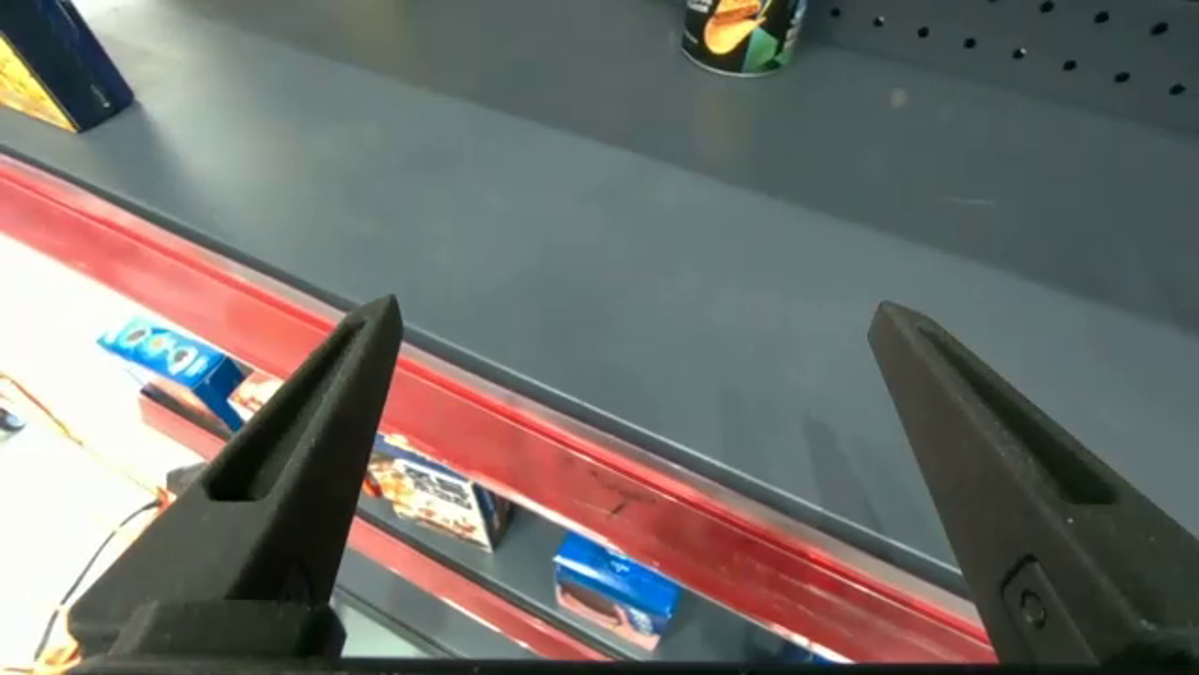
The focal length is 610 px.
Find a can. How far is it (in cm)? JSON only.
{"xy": [739, 30], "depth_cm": 32.2}
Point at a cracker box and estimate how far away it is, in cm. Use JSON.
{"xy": [609, 589], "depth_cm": 45.9}
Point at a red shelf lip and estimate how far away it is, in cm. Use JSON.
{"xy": [780, 572], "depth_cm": 19.2}
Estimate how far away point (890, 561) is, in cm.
17.4
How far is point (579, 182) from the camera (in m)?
0.273
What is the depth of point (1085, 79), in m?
0.320
